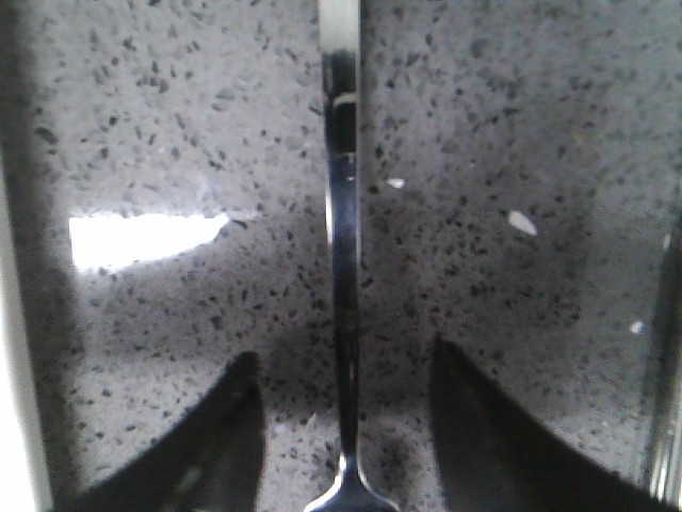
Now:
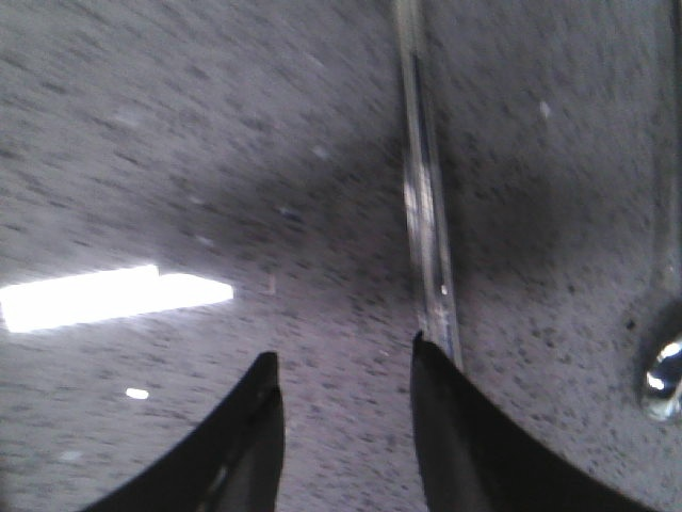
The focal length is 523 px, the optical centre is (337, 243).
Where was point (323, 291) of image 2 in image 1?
[540, 330]
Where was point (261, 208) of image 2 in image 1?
[484, 207]
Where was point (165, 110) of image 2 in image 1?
[384, 52]
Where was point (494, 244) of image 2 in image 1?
out of view
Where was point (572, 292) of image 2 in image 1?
out of view
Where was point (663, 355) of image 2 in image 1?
out of view
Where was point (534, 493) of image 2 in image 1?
on the gripper
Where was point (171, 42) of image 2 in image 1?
out of view
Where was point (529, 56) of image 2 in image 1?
out of view
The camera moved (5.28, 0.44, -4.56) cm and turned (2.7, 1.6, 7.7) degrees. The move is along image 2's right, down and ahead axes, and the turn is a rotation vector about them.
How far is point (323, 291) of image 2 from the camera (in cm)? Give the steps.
In image 1: (540, 330)
Lens distortion: small
Without the rotation = (540, 330) rotated by (-2.7, -1.6, -7.7) degrees = (536, 327)
Disparity in x = 536 - 323 = 213 px
Pixels from centre = 536 - 337 = 199 px
Depth = (focal length * move right - pixels from centre * move ahead) / disparity = (523 * 5.28 - 199 * (-4.56)) / 213 = (2761.44 - (-907.44)) / 213 = 3668.88 / 213 = 17.2 cm
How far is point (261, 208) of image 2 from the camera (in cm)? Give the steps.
In image 1: (484, 207)
Lens distortion: small
Without the rotation = (484, 207) rotated by (-2.7, -1.6, -7.7) degrees = (464, 214)
Disparity in x = 464 - 261 = 203 px
Pixels from centre = 464 - 337 = 127 px
Depth = (focal length * move right - pixels from centre * move ahead) / disparity = (523 * 5.28 - 127 * (-4.56)) / 203 = (2761.44 - (-579.12)) / 203 = 3340.56 / 203 = 16.5 cm
